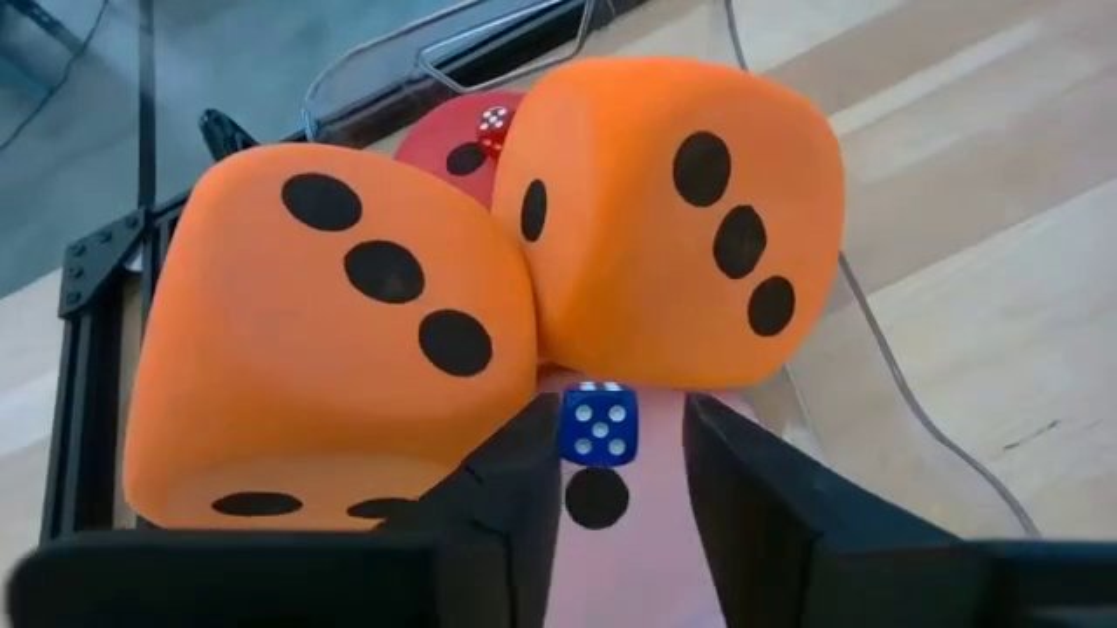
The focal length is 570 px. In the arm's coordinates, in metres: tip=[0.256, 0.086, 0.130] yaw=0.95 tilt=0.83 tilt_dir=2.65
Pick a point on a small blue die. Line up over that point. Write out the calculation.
Small blue die: at (601, 424)
Where the gripper would land: (616, 417)
Offset right in the image ≈ -0.003 m
Offset up in the image ≈ -0.003 m
Image right, in the arm's axes = (cos(yaw), sin(yaw)) = (cos(0.95), sin(0.95)) = (0.582, 0.813)
Image up, in the arm's axes = (-sin(yaw), cos(yaw)) = (-0.813, 0.582)
Move = offset right × image right + offset up × image up = -0.003 × (0.582, 0.813) + (-0.003) × (-0.813, 0.582) = (0.001, -0.004) m
Goal = tip + move = (0.256, 0.086) + (0.001, -0.004) = (0.257, 0.082) m
Distance to move = √(0.001² + (-0.004)²) = 0.004 m
Lined up before the move (within 0.02 m)? 0.004 < 0.02, so yes
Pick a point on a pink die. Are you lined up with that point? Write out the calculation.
Pink die: at (637, 541)
Where the gripper would land: (616, 417)
Offset right in the image ≈ 0.001 m
Offset up in the image ≈ -0.019 m
Image right, in the arm's axes = (cos(yaw), sin(yaw)) = (cos(0.95), sin(0.95)) = (0.582, 0.813)
Image up, in the arm's axes = (-sin(yaw), cos(yaw)) = (-0.813, 0.582)
Move = offset right × image right + offset up × image up = 0.001 × (0.582, 0.813) + (-0.019) × (-0.813, 0.582) = (0.016, -0.010) m
Goal = tip + move = (0.256, 0.086) + (0.016, -0.010) = (0.272, 0.076) m
Distance to move = √(0.016² + (-0.010)²) = 0.019 m
Lined up (within 0.02 m)? 0.019 < 0.02, so yes
